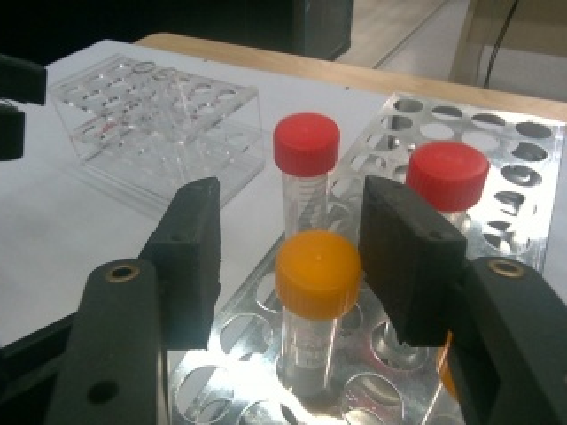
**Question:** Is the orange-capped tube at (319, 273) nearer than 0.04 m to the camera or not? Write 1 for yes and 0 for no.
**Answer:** 0

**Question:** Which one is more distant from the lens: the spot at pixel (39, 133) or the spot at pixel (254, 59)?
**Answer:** I'd go with the spot at pixel (254, 59).

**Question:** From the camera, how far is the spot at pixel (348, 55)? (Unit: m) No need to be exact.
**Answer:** Approximately 2.23 m.

